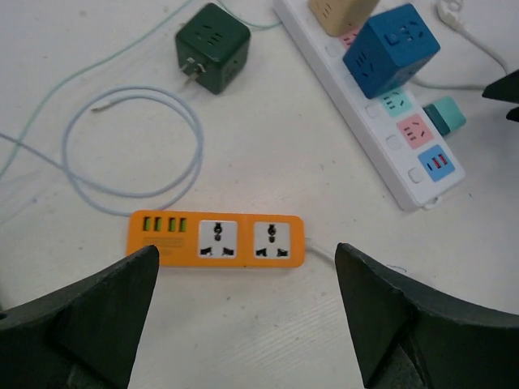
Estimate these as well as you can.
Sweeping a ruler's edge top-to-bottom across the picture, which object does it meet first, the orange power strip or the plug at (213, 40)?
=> the plug
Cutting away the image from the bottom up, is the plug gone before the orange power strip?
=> no
